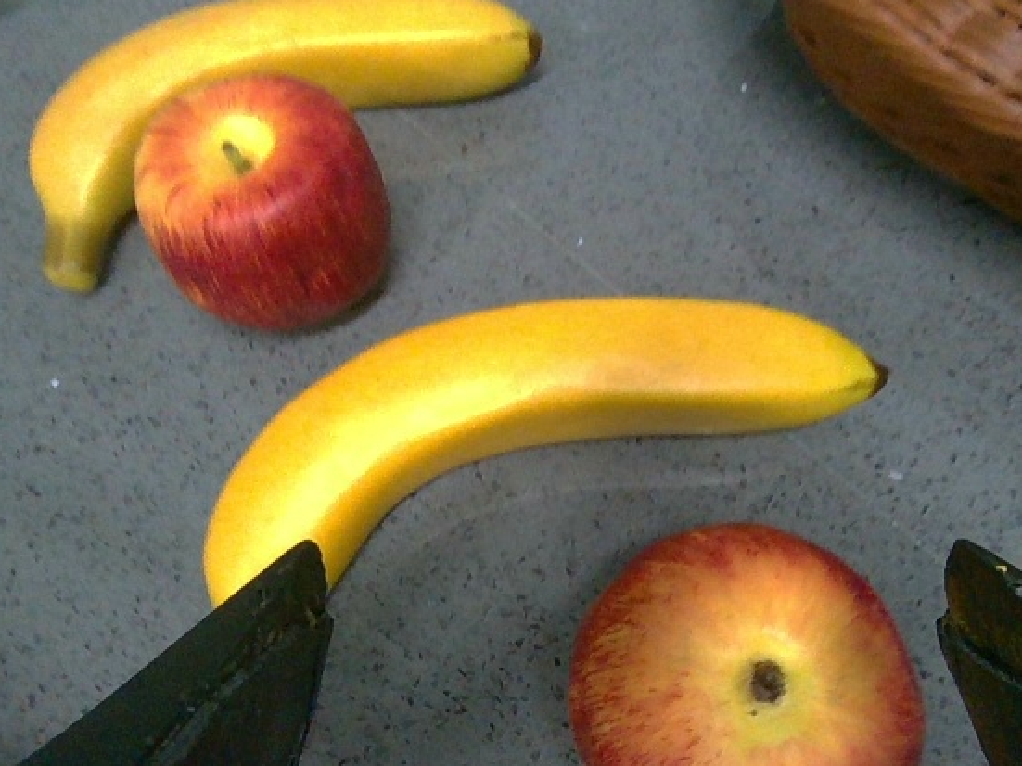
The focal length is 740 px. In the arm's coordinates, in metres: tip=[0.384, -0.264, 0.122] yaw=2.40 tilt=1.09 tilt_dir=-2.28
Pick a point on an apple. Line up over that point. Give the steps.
Apple: at (746, 696)
Going straight down, the gripper lands at: (607, 636)
Error right in the picture: about 0.024 m
Error up in the picture: about -0.012 m
Picture right, in the arm's axes = (cos(yaw), sin(yaw)) = (cos(2.40), sin(2.40)) = (-0.737, 0.675)
Picture up, in the arm's axes = (-sin(yaw), cos(yaw)) = (-0.675, -0.737)
Move = error right * picture right + error up * picture up = 0.024 * (-0.737, 0.675) + (-0.012) * (-0.675, -0.737) = (-0.010, 0.025) m
Target = tip + move = (0.384, -0.264) + (-0.010, 0.025) = (0.374, -0.239) m
Distance to move = sqrt((-0.010)^2 + 0.025^2) = 0.027 m
Lined up to begin with (within 0.02 m)? 0.027 >= 0.02, so no
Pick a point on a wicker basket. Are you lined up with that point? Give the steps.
Wicker basket: at (939, 41)
Going straight down, the gripper lands at: (607, 636)
Error right in the picture: about 0.100 m
Error up in the picture: about 0.165 m
Picture right, in the arm's axes = (cos(yaw), sin(yaw)) = (cos(2.40), sin(2.40)) = (-0.737, 0.675)
Picture up, in the arm's axes = (-sin(yaw), cos(yaw)) = (-0.675, -0.737)
Move = error right * picture right + error up * picture up = 0.100 * (-0.737, 0.675) + 0.165 * (-0.675, -0.737) = (-0.185, -0.054) m
Target = tip + move = (0.384, -0.264) + (-0.185, -0.054) = (0.199, -0.318) m
Distance to move = sqrt((-0.185)^2 + (-0.054)^2) = 0.193 m
Lined up (within 0.02 m)? 0.193 >= 0.02, so no
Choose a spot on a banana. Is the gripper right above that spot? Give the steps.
Banana: at (462, 390)
Going straight down, the gripper lands at: (607, 636)
Error right in the picture: about -0.034 m
Error up in the picture: about 0.067 m
Picture right, in the arm's axes = (cos(yaw), sin(yaw)) = (cos(2.40), sin(2.40)) = (-0.737, 0.675)
Picture up, in the arm's axes = (-sin(yaw), cos(yaw)) = (-0.675, -0.737)
Move = error right * picture right + error up * picture up = -0.034 * (-0.737, 0.675) + 0.067 * (-0.675, -0.737) = (-0.020, -0.072) m
Target = tip + move = (0.384, -0.264) + (-0.020, -0.072) = (0.364, -0.336) m
Distance to move = sqrt((-0.020)^2 + (-0.072)^2) = 0.075 m
Lined up (within 0.02 m)? 0.075 >= 0.02, so no
